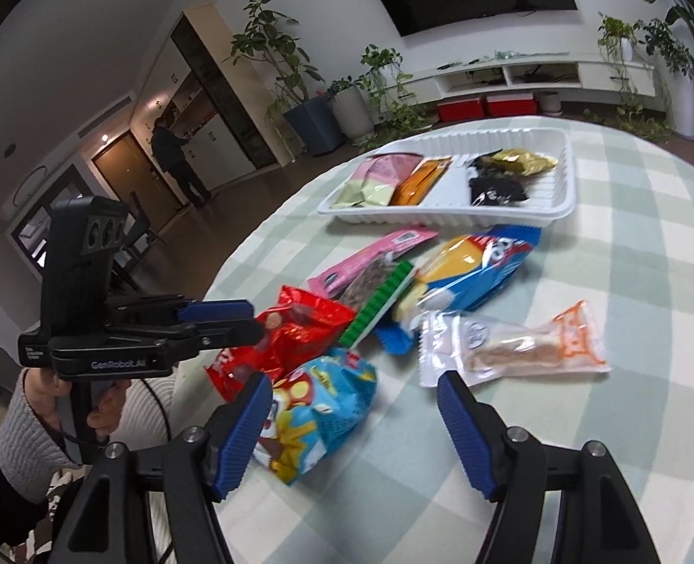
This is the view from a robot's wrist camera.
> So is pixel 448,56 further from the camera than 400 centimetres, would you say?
no
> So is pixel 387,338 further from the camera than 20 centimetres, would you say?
no
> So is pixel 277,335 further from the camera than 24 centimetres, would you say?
no
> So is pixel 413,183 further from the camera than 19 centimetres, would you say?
yes
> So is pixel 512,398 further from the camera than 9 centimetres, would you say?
yes
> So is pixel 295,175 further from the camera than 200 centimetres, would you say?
yes
